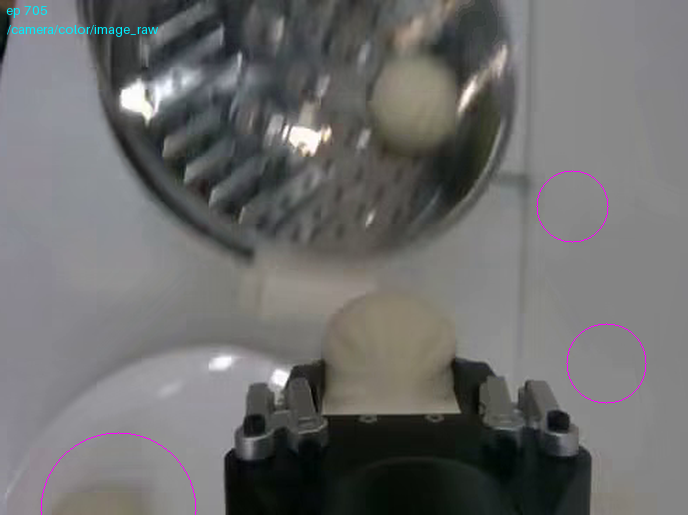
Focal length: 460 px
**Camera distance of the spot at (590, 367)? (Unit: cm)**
The spot at (590, 367) sits about 51.3 centimeters away.

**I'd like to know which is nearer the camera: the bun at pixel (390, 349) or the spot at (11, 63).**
The bun at pixel (390, 349) is closer to the camera.

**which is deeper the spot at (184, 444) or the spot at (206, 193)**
The spot at (184, 444), I'd say.

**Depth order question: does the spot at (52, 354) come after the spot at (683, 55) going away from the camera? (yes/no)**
no

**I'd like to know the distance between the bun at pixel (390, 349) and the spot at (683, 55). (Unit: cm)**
It's about 64.2 centimeters.

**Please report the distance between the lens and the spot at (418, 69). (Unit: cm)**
About 36.5 centimeters.

